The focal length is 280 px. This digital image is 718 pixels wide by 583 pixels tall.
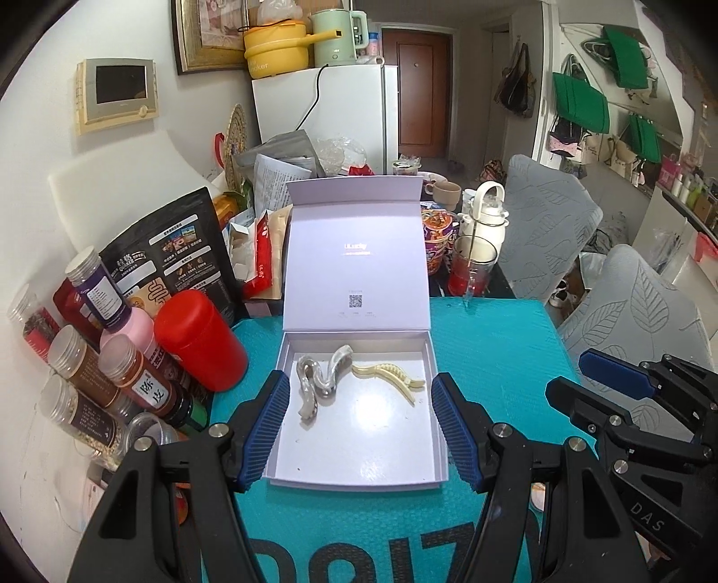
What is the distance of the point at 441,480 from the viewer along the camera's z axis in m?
0.252

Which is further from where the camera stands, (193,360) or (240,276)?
(240,276)

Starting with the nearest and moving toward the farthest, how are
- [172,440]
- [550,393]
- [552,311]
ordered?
1. [550,393]
2. [172,440]
3. [552,311]

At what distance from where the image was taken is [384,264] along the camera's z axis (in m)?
0.424

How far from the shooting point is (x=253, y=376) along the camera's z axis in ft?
1.384

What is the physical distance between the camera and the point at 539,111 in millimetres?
1160

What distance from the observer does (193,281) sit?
38.7 centimetres

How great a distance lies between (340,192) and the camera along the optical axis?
0.436 meters

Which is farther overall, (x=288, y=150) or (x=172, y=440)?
(x=288, y=150)

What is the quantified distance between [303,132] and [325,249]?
0.910 ft

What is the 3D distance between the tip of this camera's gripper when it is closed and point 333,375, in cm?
26.1

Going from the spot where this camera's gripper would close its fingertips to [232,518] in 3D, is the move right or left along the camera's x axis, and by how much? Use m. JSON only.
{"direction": "left", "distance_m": 0.028}

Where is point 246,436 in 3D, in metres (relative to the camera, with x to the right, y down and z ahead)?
(-0.035, 0.041, 0.074)

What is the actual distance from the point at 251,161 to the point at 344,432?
58.5 centimetres

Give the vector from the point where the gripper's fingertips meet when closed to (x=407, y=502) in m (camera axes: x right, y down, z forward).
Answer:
(0.064, 0.219, 0.149)

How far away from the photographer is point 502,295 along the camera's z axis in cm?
53.6

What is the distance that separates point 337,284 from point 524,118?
212.7cm

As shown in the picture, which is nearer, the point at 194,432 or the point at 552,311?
the point at 194,432

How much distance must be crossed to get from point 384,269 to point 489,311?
0.225m

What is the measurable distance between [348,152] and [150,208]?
19.88 inches

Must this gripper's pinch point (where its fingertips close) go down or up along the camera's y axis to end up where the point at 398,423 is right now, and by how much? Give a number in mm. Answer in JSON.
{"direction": "down", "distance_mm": 133}

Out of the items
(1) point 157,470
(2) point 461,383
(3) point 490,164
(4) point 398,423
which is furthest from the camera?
(3) point 490,164

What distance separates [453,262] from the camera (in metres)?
0.490

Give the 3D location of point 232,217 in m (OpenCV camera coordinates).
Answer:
(-0.275, -0.188, 0.540)

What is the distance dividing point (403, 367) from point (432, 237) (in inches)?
9.99

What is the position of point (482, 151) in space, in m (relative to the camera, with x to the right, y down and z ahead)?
(1.435, -1.740, 2.578)

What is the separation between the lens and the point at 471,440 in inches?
2.85
